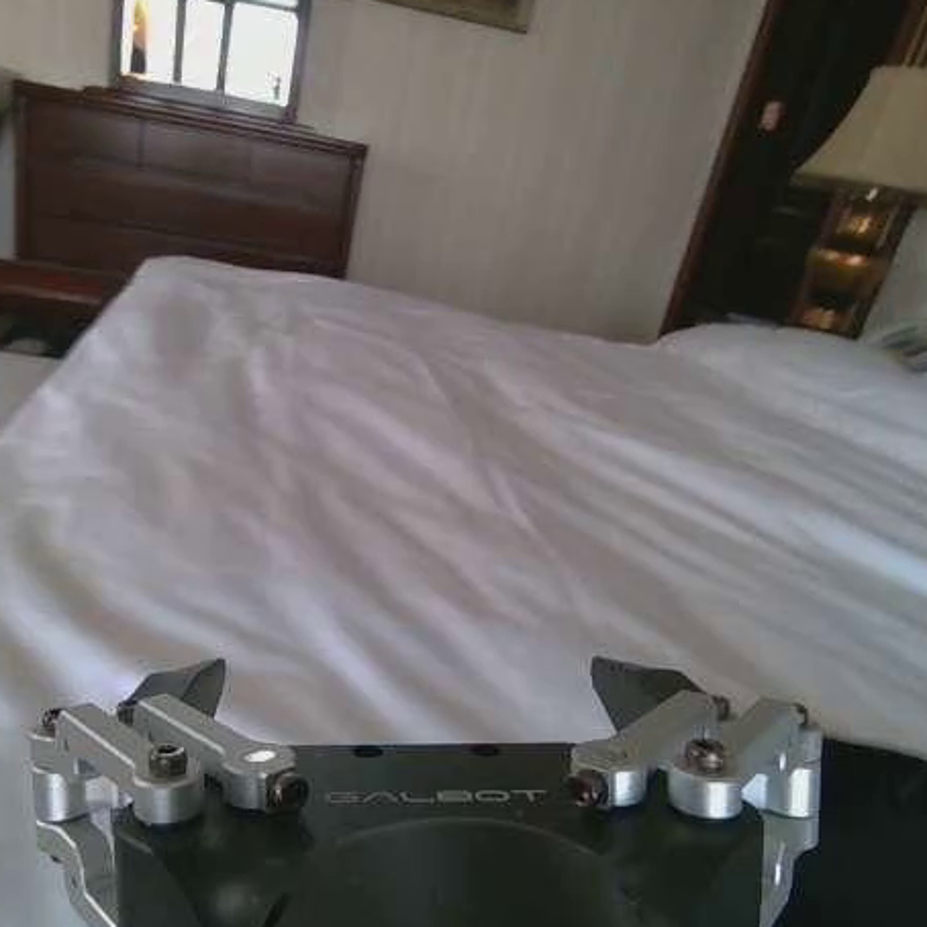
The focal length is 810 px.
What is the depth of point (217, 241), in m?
2.824
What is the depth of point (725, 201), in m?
3.340
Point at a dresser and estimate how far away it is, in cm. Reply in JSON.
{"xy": [125, 178], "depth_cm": 269.7}
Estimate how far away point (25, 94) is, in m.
2.553
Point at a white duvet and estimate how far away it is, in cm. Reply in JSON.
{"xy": [401, 505], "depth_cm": 64.7}
